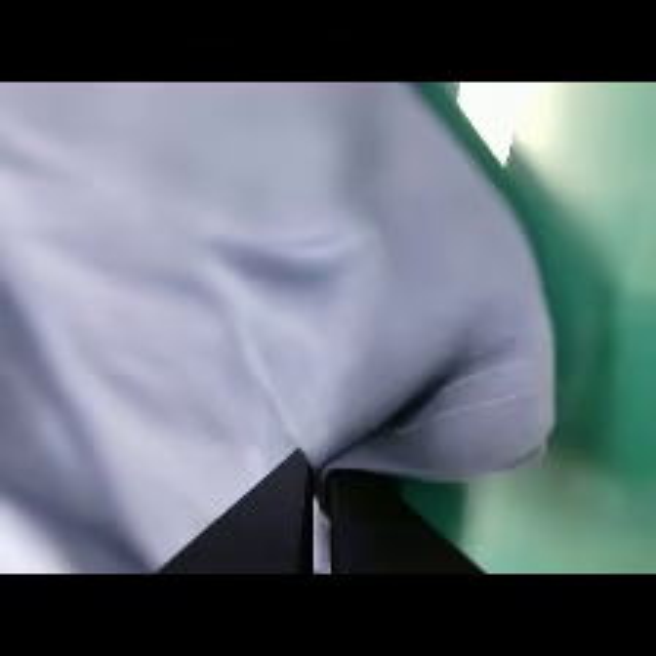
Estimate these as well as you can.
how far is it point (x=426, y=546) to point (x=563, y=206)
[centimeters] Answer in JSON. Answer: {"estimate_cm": 6.9}
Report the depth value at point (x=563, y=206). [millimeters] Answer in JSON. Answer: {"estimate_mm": 127}
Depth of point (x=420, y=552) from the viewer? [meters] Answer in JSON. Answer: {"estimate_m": 0.109}
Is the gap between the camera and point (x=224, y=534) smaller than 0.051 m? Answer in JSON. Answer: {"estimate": false}
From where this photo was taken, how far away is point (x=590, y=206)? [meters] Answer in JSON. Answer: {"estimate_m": 0.125}
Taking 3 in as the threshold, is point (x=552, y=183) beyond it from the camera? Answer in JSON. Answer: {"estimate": true}
